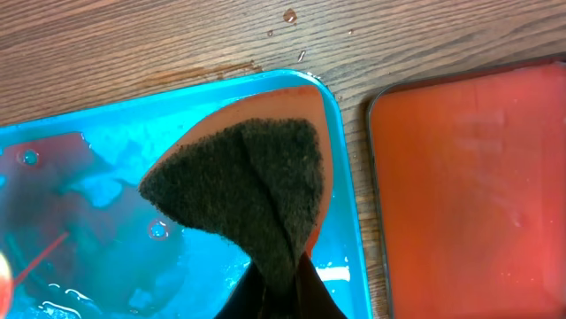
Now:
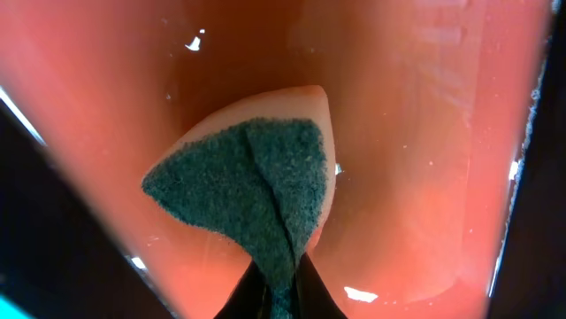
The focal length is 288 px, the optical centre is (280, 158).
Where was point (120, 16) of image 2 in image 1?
[419, 109]
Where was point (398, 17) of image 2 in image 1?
[515, 117]
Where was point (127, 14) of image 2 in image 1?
[422, 109]
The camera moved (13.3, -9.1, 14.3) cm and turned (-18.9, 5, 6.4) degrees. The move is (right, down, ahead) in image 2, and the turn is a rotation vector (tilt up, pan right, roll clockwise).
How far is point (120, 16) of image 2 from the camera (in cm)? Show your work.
In image 1: (419, 109)
Lens distortion: small
Without the rotation = (419, 109) rotated by (18.9, -5, -6.4) degrees = (392, -10)
Disparity in x = 392 - 120 = 272 px
Pixels from centre = 392 - 280 = 112 px
Depth = (focal length * move right - pixels from centre * move ahead) / disparity = (288 * 13.3 - 112 * 14.3) / 272 = (3830.4 - 1601.6) / 272 = 2228.8 / 272 = 8.2 cm
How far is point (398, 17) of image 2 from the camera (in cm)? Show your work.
In image 1: (515, 117)
Lens distortion: small
Without the rotation = (515, 117) rotated by (18.9, -5, -6.4) degrees = (489, -9)
Disparity in x = 489 - 398 = 91 px
Pixels from centre = 489 - 280 = 209 px
Depth = (focal length * move right - pixels from centre * move ahead) / disparity = (288 * 13.3 - 209 * 14.3) / 91 = (3830.4 - 2988.7) / 91 = 841.7 / 91 = 9.2 cm
